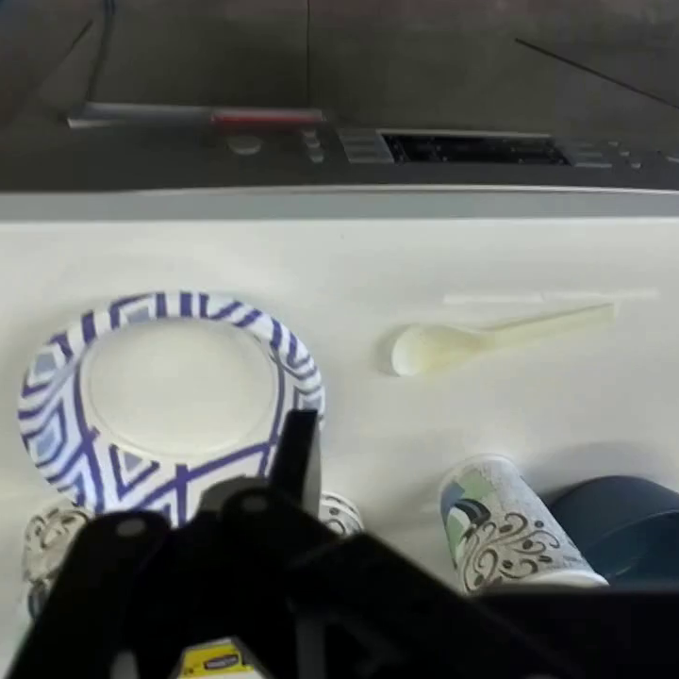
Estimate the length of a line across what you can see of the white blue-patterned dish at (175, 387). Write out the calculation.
Real size ≈ 14.6 cm
Edges: (40, 474), (284, 327)
Size in pixels = √((284 − 40)² + (474 − 327)²) = 285 px
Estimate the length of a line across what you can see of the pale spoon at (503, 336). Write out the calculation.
Real size ≈ 13.8 cm
Edges: (389, 353), (601, 323)
Size in pixels = √((601 − 389)² + (353 − 323)²) = 214 px
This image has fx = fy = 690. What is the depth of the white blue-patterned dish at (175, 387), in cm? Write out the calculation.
Depth = focal length × real size ÷ size in pixels = 690 × 14.6 ÷ 285 = 35.3 cm
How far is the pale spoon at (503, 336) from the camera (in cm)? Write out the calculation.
Depth = focal length × real size ÷ size in pixels = 690 × 13.8 ÷ 214 = 44.5 cm
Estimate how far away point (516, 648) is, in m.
0.07
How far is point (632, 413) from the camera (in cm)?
48.7
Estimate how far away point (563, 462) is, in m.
0.50
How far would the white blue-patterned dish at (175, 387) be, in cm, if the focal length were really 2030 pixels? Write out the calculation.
Depth = focal length × real size ÷ size in pixels = 2030 × 14.6 ÷ 285 = 104.0 cm
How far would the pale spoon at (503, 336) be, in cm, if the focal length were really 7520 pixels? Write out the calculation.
Depth = focal length × real size ÷ size in pixels = 7520 × 13.8 ÷ 214 = 484.9 cm
